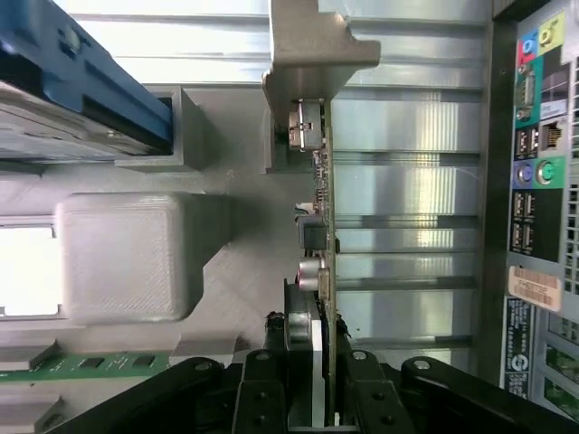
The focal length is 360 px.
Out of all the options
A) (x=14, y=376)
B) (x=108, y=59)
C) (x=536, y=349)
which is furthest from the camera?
(x=536, y=349)

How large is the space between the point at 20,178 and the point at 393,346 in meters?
0.249

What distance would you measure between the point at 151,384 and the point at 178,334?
13.4cm

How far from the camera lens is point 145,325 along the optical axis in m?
0.216

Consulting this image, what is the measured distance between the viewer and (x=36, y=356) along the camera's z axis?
0.642 feet

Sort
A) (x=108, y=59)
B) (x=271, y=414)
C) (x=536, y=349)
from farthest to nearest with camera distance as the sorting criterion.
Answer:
(x=536, y=349) > (x=108, y=59) > (x=271, y=414)

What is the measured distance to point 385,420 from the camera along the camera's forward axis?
0.247 ft

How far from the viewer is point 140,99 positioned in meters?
0.135

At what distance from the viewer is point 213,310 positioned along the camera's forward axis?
0.218m

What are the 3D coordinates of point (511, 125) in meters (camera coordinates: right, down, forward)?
(0.129, -0.056, 0.204)

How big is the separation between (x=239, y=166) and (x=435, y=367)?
0.152 meters

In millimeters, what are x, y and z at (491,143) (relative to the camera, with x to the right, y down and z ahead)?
(118, -45, 206)

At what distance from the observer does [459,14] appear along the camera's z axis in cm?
21.5

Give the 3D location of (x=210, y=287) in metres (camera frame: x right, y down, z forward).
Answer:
(-0.048, 0.041, 0.217)

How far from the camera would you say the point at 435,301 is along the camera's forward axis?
0.229 meters

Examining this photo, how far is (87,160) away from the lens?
7.59 inches

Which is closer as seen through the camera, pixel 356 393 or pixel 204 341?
pixel 356 393

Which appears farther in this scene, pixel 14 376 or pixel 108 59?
pixel 14 376

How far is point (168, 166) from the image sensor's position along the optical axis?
0.595 feet

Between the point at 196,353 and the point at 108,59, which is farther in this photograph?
the point at 196,353

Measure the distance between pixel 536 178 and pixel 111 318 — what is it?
0.685ft

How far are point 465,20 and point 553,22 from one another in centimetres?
5.1

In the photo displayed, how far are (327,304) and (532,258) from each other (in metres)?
0.139
